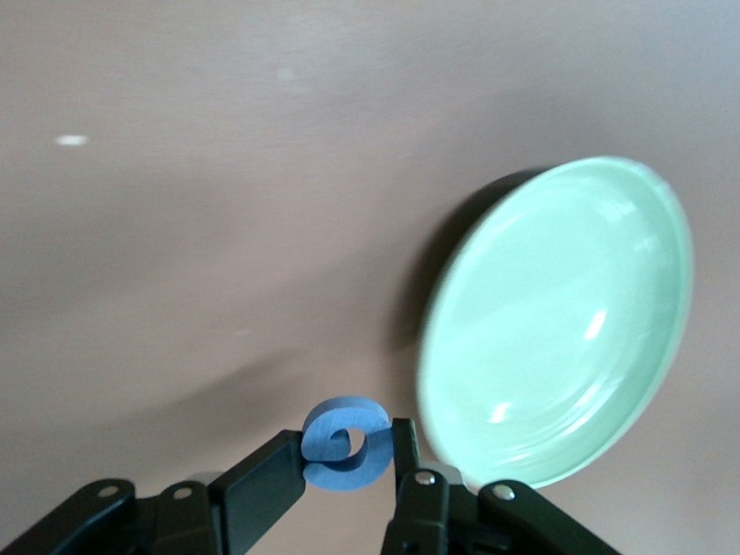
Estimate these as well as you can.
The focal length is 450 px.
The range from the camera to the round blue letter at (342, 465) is 14.8 cm.
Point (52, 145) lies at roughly 15.6 cm from the camera.
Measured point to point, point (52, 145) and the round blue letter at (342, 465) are 15.0 cm apart.
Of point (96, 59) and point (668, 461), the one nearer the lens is point (96, 59).
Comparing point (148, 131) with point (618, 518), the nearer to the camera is point (148, 131).
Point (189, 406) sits 20.0 cm from the camera.
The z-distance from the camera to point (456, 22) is 20.4 cm.
